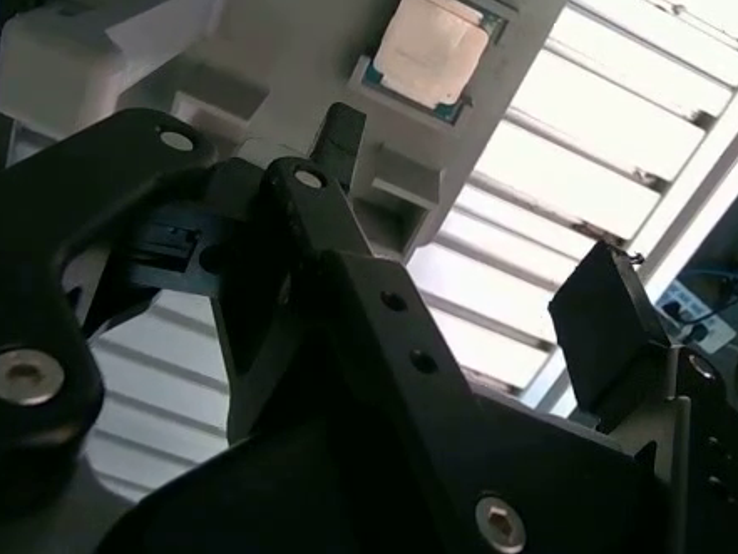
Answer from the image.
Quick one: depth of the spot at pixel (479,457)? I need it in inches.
2.7 inches.
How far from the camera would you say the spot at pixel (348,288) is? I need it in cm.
8.4 centimetres.
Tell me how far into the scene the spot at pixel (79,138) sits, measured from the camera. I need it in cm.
9.5 centimetres.
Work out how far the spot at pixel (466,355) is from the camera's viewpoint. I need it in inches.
16.0 inches.
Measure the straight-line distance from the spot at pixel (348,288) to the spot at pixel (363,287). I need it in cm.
0.2 centimetres.
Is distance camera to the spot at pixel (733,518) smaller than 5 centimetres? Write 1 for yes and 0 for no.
0
